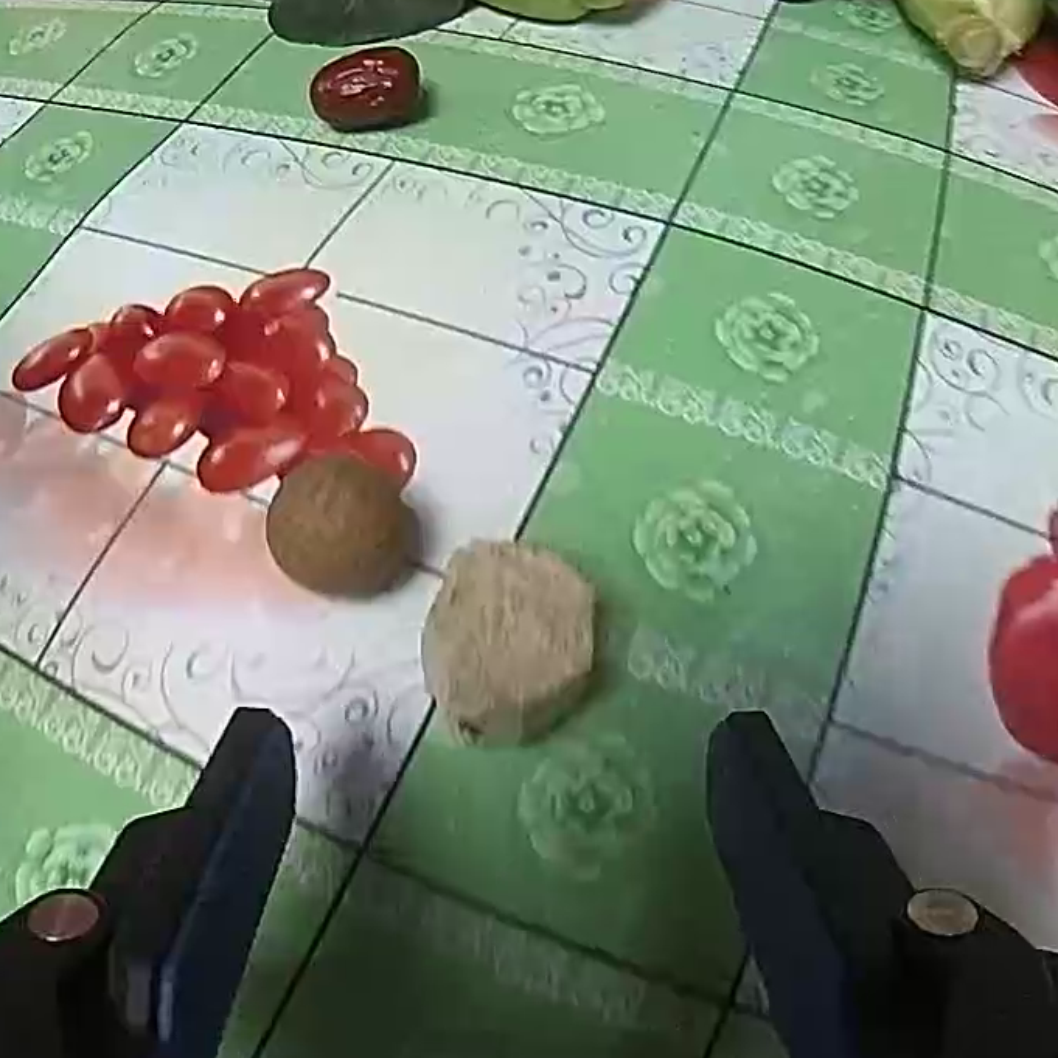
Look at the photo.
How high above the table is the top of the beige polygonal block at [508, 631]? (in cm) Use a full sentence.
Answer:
The top of the beige polygonal block at [508, 631] is 2.1 centimeters above the table.
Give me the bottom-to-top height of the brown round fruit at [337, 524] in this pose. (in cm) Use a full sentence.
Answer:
The brown round fruit at [337, 524] stands 2.0 centimeters high.
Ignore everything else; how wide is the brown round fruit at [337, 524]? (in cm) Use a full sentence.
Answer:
For the brown round fruit at [337, 524], the width is 2.4 centimeters.
